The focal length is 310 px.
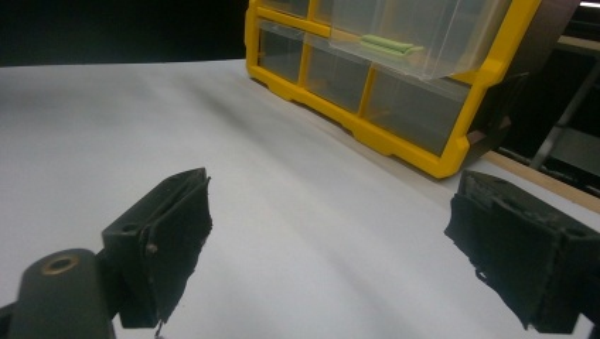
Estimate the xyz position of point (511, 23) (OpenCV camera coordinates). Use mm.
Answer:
(175, -120, 251)

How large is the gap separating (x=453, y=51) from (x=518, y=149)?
1.624 meters

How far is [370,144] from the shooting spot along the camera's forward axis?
38.6 cm

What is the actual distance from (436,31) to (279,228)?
0.187 metres

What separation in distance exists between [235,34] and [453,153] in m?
0.510

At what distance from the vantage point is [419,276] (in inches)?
8.78

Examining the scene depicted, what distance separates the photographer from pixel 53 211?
0.230 metres

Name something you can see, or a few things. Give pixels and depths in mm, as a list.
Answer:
- organizer (425,151): 343 mm

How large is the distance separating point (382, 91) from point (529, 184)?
211 mm

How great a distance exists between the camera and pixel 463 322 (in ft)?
0.640

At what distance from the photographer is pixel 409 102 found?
1.133 feet

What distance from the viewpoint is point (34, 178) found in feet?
0.845

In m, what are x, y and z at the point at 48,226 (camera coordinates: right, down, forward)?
(-0.178, 0.041, 0.217)

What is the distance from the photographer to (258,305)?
187mm

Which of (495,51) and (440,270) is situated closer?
(440,270)

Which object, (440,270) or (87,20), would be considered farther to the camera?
(87,20)

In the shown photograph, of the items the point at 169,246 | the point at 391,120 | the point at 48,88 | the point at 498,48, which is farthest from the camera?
the point at 48,88

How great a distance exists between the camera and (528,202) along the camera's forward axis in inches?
2.66
